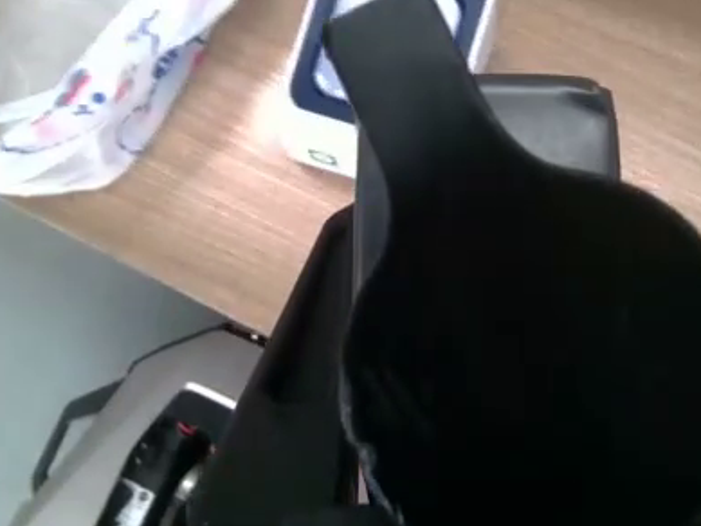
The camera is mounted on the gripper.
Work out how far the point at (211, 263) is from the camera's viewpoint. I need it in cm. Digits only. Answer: 35.3
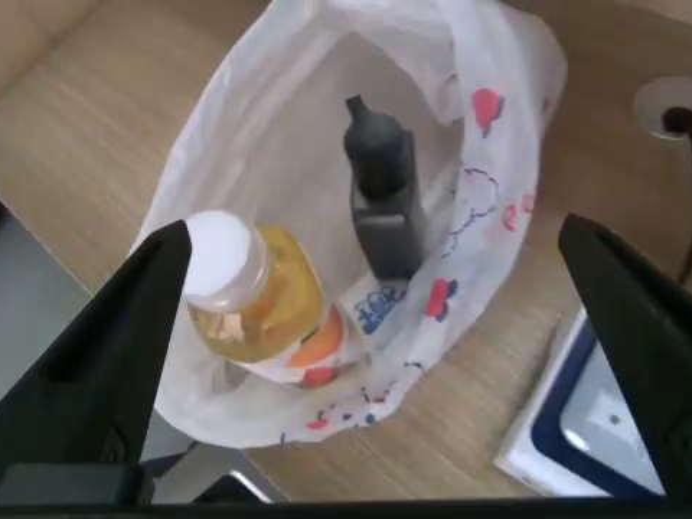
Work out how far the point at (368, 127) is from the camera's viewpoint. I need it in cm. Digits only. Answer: 25.1
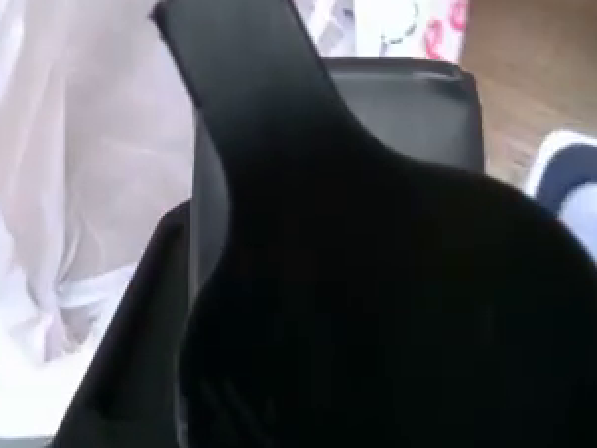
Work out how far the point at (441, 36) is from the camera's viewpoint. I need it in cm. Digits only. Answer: 26.4
